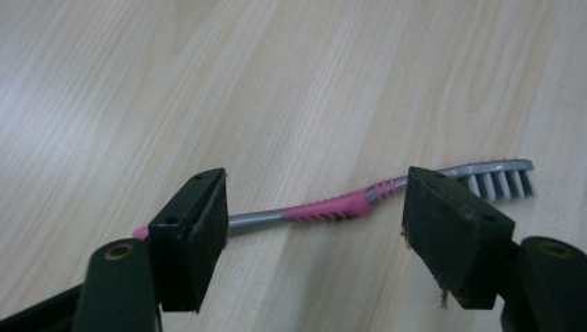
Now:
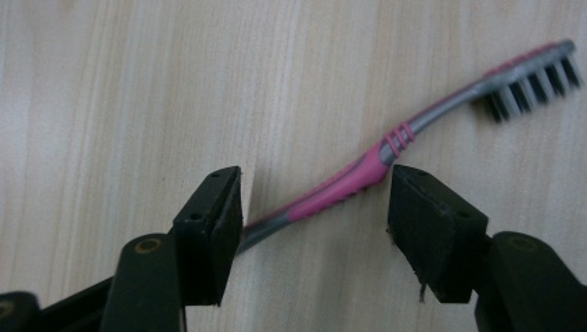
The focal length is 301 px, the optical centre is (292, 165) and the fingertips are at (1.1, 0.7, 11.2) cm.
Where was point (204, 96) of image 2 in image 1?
[246, 125]
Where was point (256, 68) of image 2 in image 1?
[288, 115]
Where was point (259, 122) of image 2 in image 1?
[280, 151]
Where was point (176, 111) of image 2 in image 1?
[224, 131]
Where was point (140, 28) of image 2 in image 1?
[217, 73]
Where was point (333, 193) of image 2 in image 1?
[326, 207]
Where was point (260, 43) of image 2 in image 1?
[295, 99]
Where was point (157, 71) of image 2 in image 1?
[219, 103]
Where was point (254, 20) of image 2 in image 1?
[295, 83]
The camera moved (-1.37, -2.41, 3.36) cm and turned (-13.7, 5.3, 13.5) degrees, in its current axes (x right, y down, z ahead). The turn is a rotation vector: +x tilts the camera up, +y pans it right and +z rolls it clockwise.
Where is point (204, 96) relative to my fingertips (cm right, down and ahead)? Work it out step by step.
In image 1: (246, 125)
Lens distortion: small
Without the rotation = (246, 125) rotated by (13.7, -5.3, -13.5) degrees = (196, 63)
Shift in y = 63 - 96 = -33 px
Pixels from centre = 63 - 165 = -102 px
Depth = (focal length * move down - pixels from centre * move ahead) / shift = (301 * (-2.41) - (-102) * 3.36) / (-33) = (-725.41 - (-342.72)) / (-33) = -382.69 / (-33) = 11.6 cm
Right of the camera = (x - centre x) * depth / focal length = (204 - 292) * 11.6 / 301 = -3.4 cm
Down from the camera = (y - centre y) * depth / focal length = (96 - 165) * 11.6 / 301 = -2.7 cm
Offset = (right, down, depth) - fingertips = (-3.4, -2.7, 11.6) - (1.1, 0.7, 11.2) = (-4.5, -3.4, 0.4) cm
Is that point where the fingertips would close? no
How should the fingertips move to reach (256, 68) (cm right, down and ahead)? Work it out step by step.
In image 1: (288, 115)
Lens distortion: small
Without the rotation = (288, 115) rotated by (13.7, -5.3, -13.5) degrees = (237, 42)
Shift in y = 42 - 68 = -26 px
Pixels from centre = 42 - 165 = -123 px
Depth = (focal length * move down - pixels from centre * move ahead) / shift = (301 * (-2.41) - (-123) * 3.36) / (-26) = (-725.41 - (-413.28)) / (-26) = -312.13 / (-26) = 12.0 cm
Right of the camera = (x - centre x) * depth / focal length = (256 - 292) * 12.0 / 301 = -1.4 cm
Down from the camera = (y - centre y) * depth / focal length = (68 - 165) * 12.0 / 301 = -3.9 cm
Offset = (right, down, depth) - fingertips = (-1.4, -3.9, 12.0) - (1.1, 0.7, 11.2) = (-2.5, -4.6, 0.8) cm
Is that point where the fingertips would close? no
